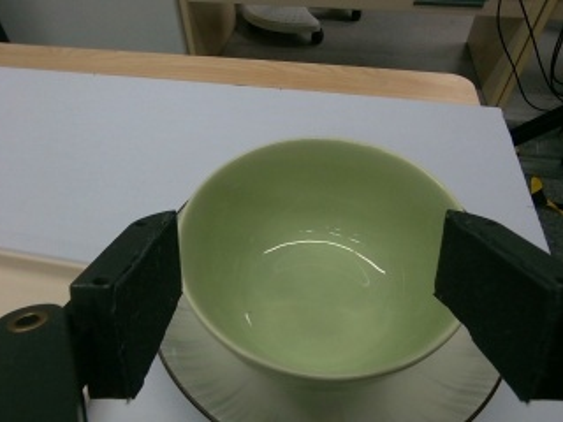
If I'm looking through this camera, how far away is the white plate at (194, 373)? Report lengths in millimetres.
165
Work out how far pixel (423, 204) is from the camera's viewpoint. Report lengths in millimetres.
183
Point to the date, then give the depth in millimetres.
no date visible
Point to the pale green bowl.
(317, 264)
